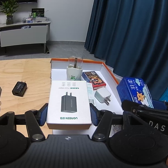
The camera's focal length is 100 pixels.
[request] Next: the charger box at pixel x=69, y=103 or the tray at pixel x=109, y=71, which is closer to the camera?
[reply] That would be the charger box.
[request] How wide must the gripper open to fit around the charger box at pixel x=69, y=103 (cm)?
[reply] Approximately 5.5 centimetres.
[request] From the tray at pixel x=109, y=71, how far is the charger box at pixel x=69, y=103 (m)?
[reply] It comes to 0.306 metres.
